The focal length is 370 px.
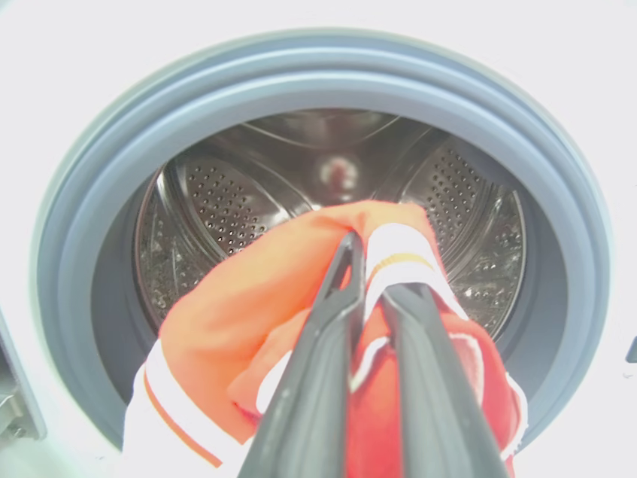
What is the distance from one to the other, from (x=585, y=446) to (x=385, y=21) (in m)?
0.339

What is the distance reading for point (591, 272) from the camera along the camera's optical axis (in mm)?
205

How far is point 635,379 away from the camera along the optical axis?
238 mm

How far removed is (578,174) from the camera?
18.1cm

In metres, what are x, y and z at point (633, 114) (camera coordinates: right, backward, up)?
(0.162, -0.164, 0.064)

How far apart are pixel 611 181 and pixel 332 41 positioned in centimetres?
16.9

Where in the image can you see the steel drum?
(218,199)

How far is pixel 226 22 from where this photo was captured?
169 millimetres

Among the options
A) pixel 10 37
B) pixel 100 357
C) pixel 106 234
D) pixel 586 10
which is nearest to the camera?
pixel 586 10

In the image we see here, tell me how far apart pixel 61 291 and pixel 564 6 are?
0.304m

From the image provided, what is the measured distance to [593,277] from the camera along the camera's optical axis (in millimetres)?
206

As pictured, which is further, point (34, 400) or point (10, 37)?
point (34, 400)

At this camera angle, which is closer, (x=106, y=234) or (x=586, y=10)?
(x=586, y=10)

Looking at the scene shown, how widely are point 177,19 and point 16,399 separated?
9.99 inches

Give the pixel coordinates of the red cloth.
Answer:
[247, 297]

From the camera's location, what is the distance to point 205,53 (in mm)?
175

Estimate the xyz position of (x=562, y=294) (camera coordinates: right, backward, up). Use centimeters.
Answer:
(15.7, -21.9, -3.7)

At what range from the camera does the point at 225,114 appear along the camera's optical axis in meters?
0.184

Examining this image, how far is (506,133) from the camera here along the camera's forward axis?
17.4 cm
